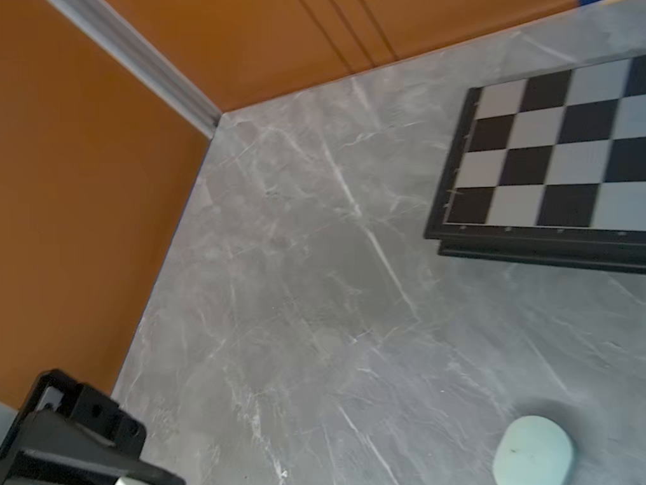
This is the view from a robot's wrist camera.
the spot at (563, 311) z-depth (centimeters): 39.0
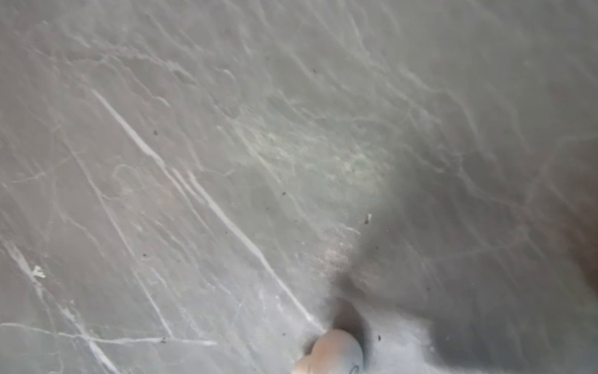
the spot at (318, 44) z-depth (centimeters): 9.0
